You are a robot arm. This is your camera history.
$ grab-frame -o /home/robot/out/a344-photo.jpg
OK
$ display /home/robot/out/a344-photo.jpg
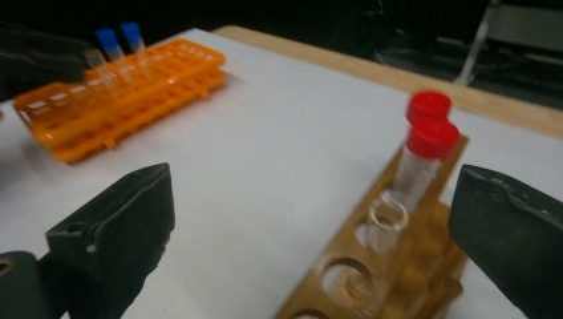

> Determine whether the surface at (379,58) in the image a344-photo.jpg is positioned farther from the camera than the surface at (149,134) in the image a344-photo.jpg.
Yes.
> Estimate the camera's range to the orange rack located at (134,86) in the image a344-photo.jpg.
About 35.5 cm.
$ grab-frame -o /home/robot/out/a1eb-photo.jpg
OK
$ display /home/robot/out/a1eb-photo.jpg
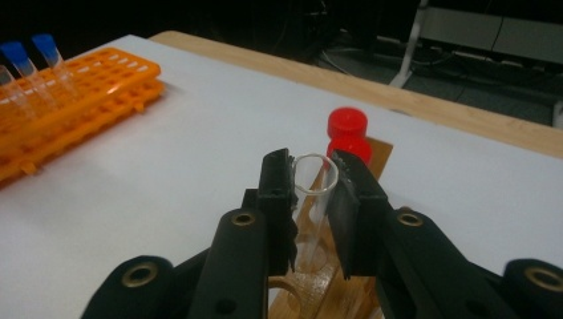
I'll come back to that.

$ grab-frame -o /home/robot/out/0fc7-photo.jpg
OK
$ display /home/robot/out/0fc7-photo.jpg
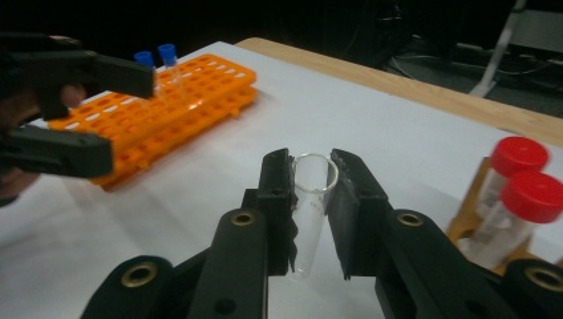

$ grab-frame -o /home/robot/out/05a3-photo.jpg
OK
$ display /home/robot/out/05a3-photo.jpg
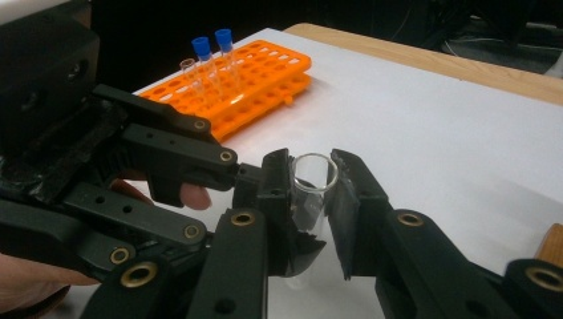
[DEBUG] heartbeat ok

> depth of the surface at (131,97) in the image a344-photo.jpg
Its depth is about 33.8 cm.
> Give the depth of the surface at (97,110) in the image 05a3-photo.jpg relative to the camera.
It's 12.0 cm away.
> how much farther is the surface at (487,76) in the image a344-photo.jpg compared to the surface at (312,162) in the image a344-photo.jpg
That's about 126.7 cm.
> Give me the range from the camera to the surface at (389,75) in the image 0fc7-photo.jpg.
Close to 50.0 cm.
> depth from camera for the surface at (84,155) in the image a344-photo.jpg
Close to 34.0 cm.
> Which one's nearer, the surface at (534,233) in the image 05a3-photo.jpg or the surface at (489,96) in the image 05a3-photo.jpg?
Should be the surface at (534,233) in the image 05a3-photo.jpg.
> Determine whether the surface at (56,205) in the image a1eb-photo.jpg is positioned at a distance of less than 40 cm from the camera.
Yes.
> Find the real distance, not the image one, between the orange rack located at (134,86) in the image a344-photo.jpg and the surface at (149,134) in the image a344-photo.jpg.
About 5.9 cm apart.
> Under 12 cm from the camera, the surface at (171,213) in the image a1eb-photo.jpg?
No.
